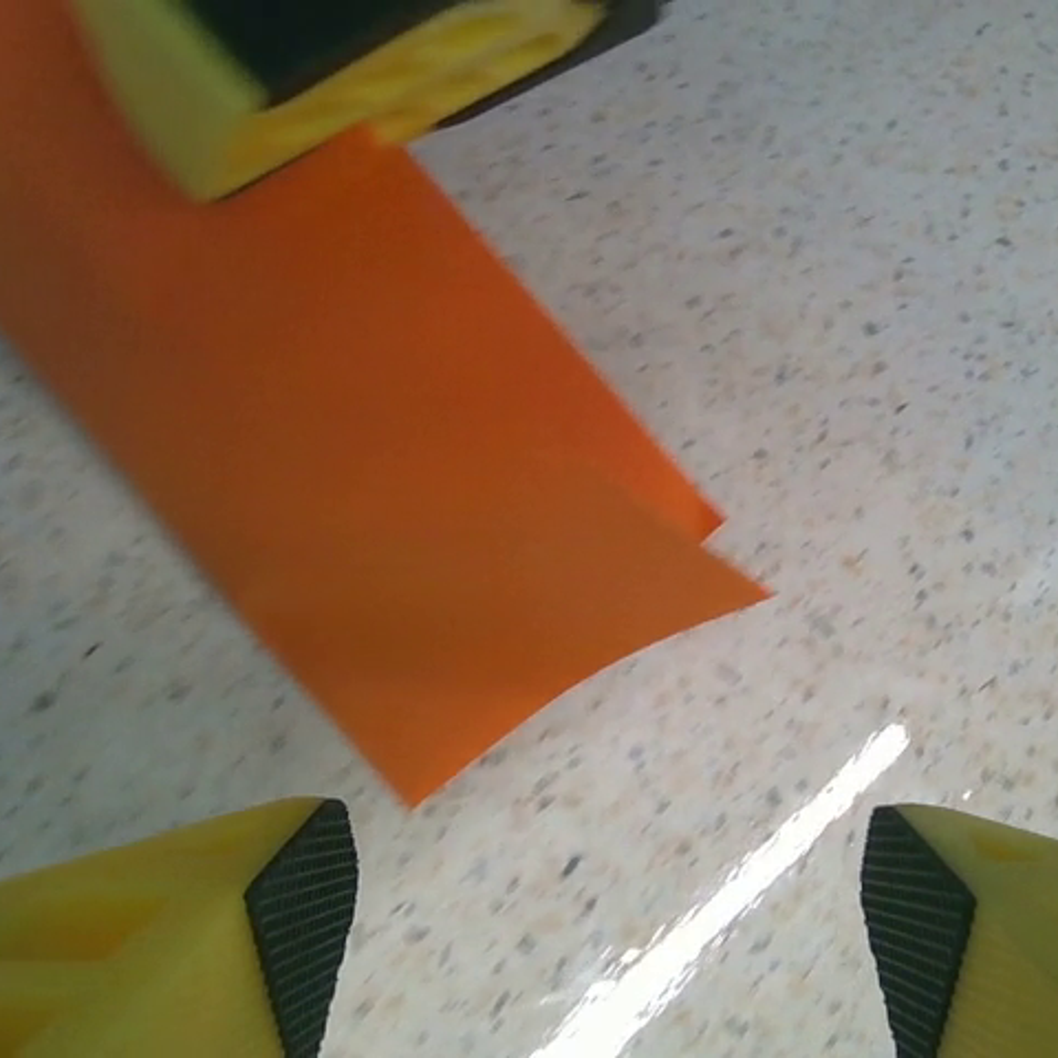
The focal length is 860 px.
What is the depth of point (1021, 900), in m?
0.07
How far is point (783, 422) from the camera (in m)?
0.21
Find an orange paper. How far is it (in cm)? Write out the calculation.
Location: (344, 406)
Endpoints: (126, 470), (444, 201)
Span in pixels = sqrt((444 - 126)^2 + (470 - 201)^2) = 417 px
Real span ≈ 9.2 cm
Distance = focal length * real span / span in pixels = 860 * 9.2 / 417 = 19.0 cm
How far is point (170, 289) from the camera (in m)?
0.18
